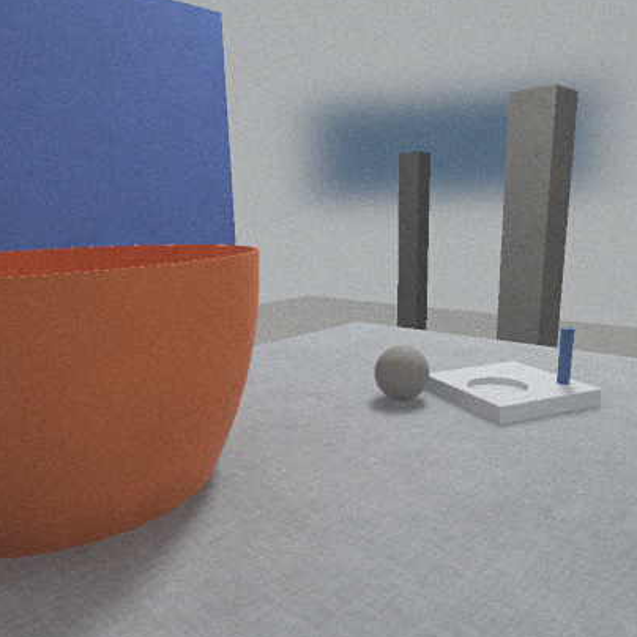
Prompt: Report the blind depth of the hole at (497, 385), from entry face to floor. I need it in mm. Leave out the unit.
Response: 6

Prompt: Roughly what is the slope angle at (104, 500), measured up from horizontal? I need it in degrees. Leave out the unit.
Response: 67

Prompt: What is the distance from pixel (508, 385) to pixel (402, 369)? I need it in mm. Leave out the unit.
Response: 93

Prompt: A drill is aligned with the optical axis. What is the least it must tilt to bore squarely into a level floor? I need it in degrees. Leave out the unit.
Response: 80

